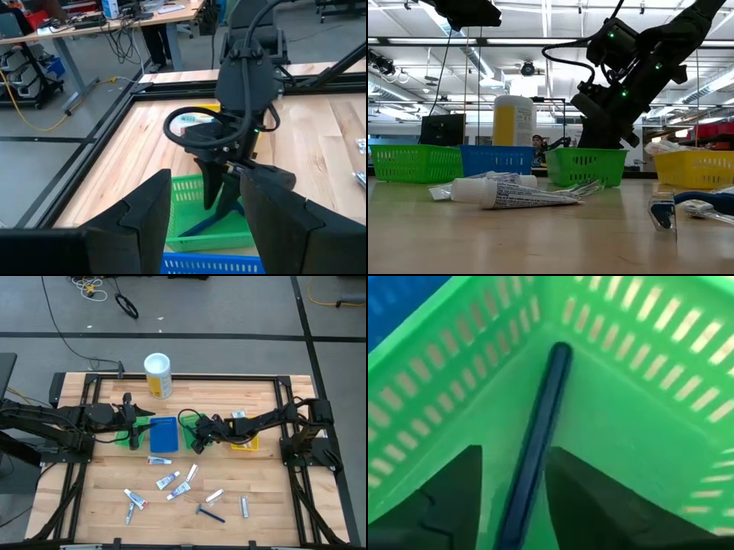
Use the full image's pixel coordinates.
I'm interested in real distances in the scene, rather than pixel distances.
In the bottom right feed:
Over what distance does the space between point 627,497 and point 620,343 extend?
0.300 feet

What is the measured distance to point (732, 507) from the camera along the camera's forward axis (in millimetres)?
115

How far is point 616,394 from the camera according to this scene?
0.158m

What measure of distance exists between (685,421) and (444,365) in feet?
0.317

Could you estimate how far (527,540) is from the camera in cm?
13.7

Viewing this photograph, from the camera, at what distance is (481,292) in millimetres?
117

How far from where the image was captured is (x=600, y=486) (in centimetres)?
8.1

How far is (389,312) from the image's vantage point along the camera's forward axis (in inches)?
4.99

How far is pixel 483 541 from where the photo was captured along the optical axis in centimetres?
13.6

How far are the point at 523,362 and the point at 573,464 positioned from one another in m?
0.078

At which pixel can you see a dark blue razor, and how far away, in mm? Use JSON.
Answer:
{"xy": [530, 435], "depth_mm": 143}

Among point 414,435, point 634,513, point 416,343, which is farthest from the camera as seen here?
point 414,435

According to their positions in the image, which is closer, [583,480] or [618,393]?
[583,480]

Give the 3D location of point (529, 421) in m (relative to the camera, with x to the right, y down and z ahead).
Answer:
(-0.009, 0.004, 0.147)

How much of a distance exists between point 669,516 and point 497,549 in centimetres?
7.2

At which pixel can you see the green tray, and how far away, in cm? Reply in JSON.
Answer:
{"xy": [655, 341], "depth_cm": 14.2}

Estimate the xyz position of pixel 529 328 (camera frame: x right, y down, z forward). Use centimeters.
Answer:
(-1.0, -3.8, 16.0)

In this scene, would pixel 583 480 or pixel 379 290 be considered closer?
pixel 583 480

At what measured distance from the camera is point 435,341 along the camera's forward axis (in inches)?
4.43
